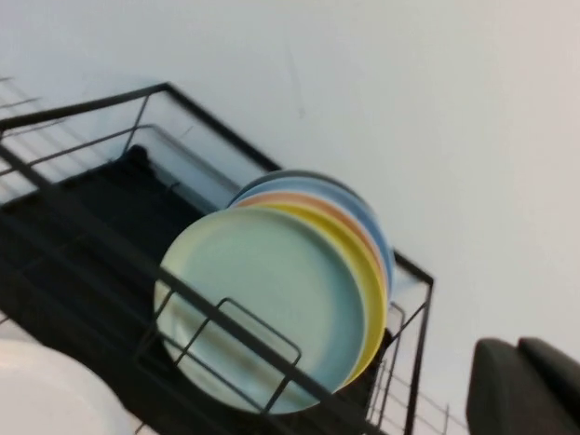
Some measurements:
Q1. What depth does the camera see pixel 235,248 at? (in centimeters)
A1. 47.2 centimeters

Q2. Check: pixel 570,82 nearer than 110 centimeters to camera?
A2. yes

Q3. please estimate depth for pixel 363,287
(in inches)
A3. 18.5 inches

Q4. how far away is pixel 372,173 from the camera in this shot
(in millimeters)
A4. 652 millimeters

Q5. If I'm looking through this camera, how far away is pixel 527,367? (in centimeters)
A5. 9.8 centimeters

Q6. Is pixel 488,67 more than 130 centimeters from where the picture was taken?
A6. no

